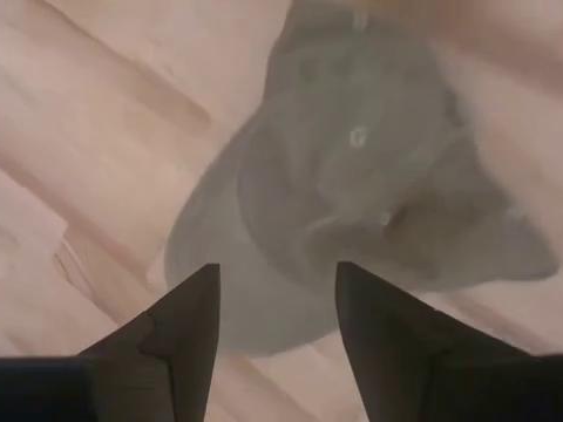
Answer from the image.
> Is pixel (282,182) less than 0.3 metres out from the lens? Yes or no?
Yes
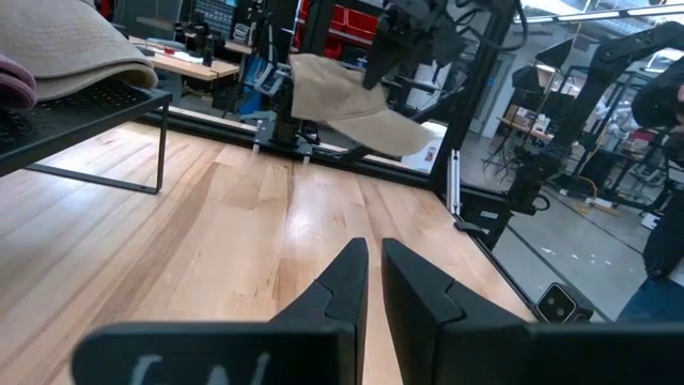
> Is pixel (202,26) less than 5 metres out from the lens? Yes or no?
Yes
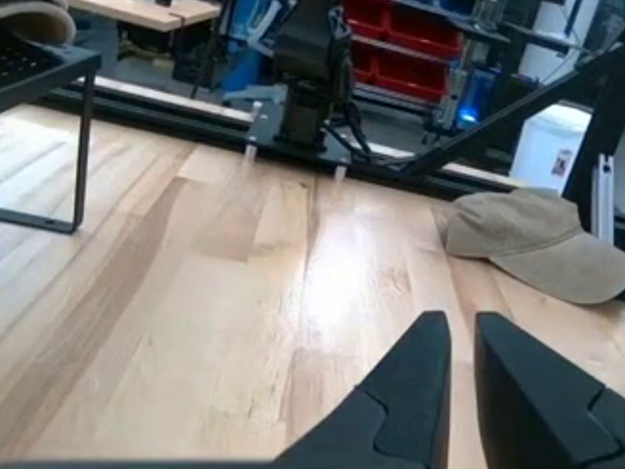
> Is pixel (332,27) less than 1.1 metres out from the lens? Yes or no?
Yes
